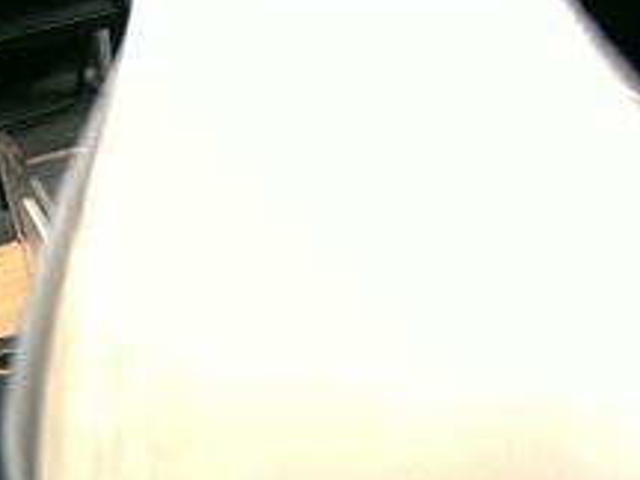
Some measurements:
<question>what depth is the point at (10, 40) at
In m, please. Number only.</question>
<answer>1.37</answer>
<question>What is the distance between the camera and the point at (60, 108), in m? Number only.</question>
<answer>1.91</answer>
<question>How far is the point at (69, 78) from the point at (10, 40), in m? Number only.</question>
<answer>0.71</answer>
